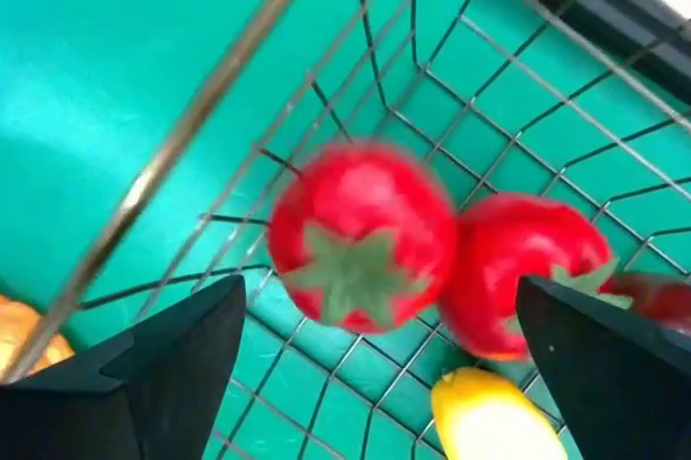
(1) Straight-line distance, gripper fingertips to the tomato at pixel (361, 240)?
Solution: 2.2 cm.
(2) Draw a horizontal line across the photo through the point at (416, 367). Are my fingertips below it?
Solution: No.
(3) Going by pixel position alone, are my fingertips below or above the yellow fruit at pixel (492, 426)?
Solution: Above.
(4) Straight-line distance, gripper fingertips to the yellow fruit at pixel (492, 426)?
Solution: 10.3 cm.
